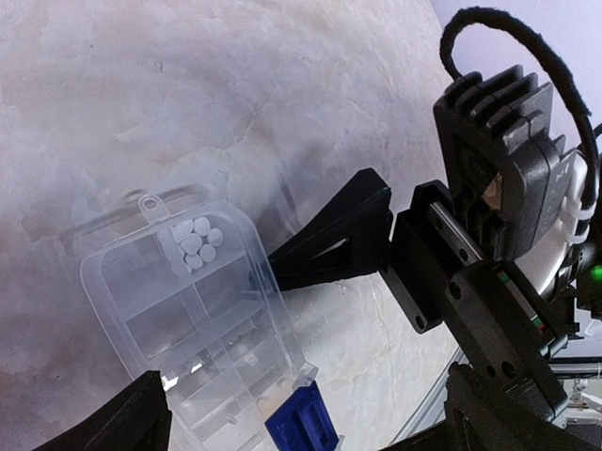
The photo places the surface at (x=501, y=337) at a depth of 10.1 centimeters.
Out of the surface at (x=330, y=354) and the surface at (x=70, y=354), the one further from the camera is the surface at (x=330, y=354).
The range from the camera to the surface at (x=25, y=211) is 9.4 centimeters.
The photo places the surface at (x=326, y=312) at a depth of 19.9 centimeters.
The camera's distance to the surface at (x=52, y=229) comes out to 10.1 centimeters.
